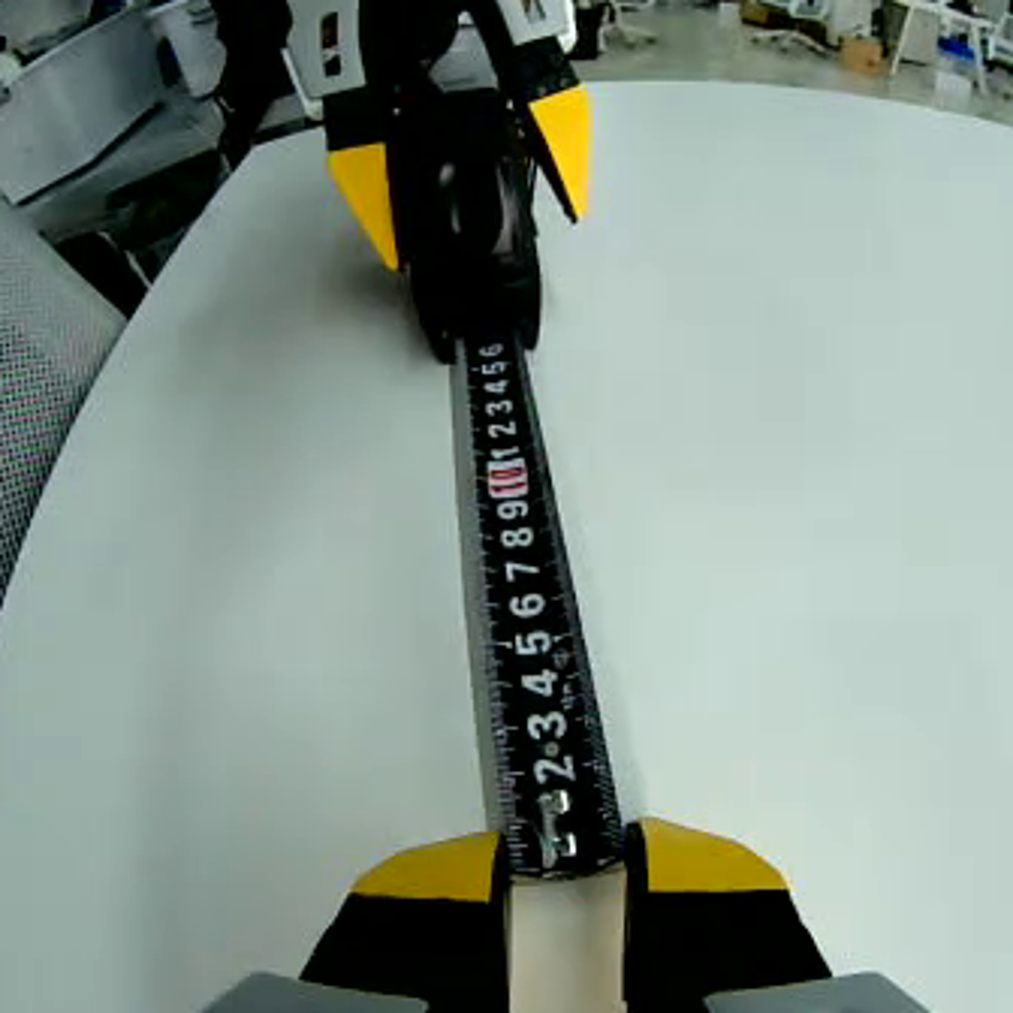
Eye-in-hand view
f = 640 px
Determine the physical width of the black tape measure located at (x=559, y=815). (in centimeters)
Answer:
2.3 cm
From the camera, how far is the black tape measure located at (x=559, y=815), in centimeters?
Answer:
The depth is 10.9 cm.
